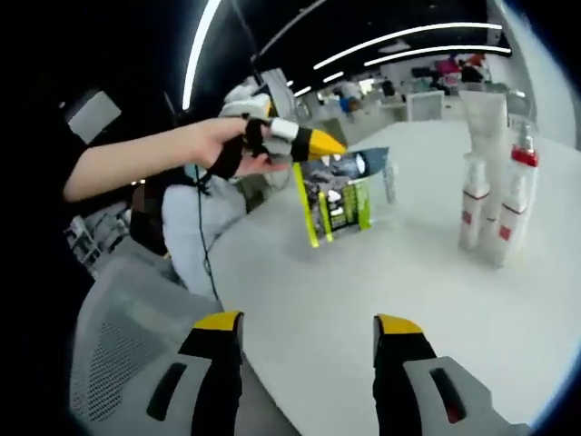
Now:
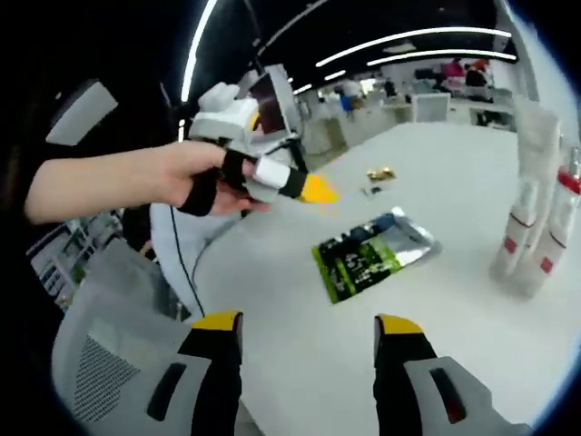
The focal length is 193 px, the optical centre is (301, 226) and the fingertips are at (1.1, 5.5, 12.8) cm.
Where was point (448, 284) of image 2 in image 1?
[419, 255]
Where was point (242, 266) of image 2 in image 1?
[249, 253]
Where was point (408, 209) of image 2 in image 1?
[398, 196]
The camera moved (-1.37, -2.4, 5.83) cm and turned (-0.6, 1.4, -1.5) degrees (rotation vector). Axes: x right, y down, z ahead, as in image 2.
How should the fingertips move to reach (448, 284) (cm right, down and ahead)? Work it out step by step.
In image 1: (419, 255)
Lens distortion: too large to triangulate
Depth ≈ 15.6 cm
Right of the camera ≈ 15.8 cm
Down from the camera ≈ 6.2 cm
Offset = (right, down, depth) − fingertips = (15.8, 6.2, 15.6) − (1.1, 5.5, 12.8) = (14.7, 0.7, 2.8) cm
Between the fingers? no
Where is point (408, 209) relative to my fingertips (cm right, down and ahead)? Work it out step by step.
In image 1: (398, 196)
Lens distortion: too large to triangulate
Depth ≈ 28.5 cm
Right of the camera ≈ 17.8 cm
Down from the camera ≈ -2.9 cm
Offset = (right, down, depth) − fingertips = (17.8, -2.9, 28.5) − (1.1, 5.5, 12.8) = (16.7, -8.4, 15.7) cm
Between the fingers? no
